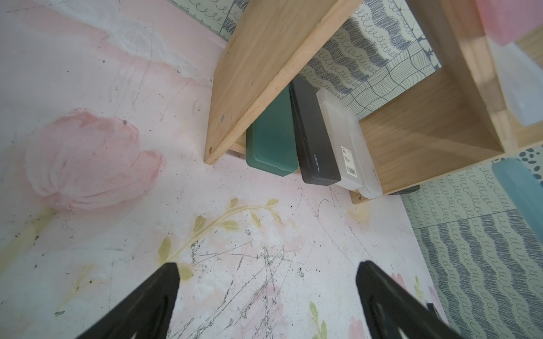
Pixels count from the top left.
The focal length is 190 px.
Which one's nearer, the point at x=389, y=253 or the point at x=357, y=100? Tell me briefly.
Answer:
It's the point at x=389, y=253.
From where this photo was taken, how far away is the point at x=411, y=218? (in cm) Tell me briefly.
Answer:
Estimated at 74.7 centimeters.
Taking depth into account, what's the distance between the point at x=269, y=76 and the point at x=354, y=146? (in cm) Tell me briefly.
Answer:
Estimated: 31.6 centimeters.
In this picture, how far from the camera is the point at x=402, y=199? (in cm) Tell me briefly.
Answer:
78.8 centimeters from the camera.
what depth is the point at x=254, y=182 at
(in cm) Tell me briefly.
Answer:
Roughly 31.9 centimeters.
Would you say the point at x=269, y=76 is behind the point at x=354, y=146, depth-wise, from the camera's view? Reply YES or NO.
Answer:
NO
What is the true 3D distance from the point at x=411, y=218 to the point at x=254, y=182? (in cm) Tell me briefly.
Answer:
Straight line: 74.7 centimeters.
